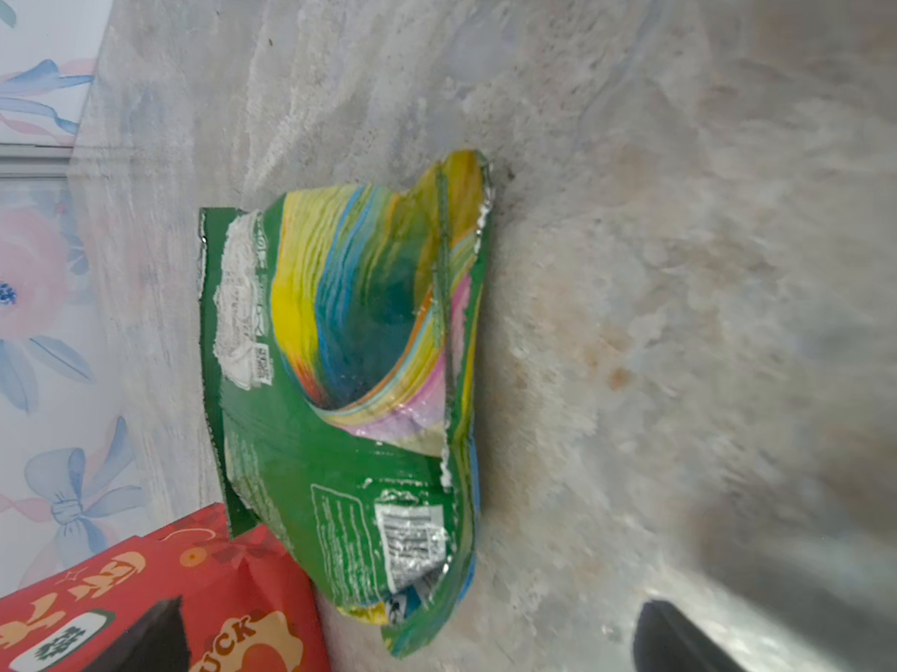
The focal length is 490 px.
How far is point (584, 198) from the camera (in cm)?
10.4
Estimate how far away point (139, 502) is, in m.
0.65
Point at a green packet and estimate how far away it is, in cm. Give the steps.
Position in the image: (344, 278)
Edge pixels: (343, 611), (346, 187)
Size in pixels = √((346 - 343)² + (611 - 187)²) = 424 px
Actual size ≈ 11.7 cm
Depth = focal length × actual size / size in pixels = 490 × 11.7 / 424 = 13.5 cm
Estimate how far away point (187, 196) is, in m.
0.28
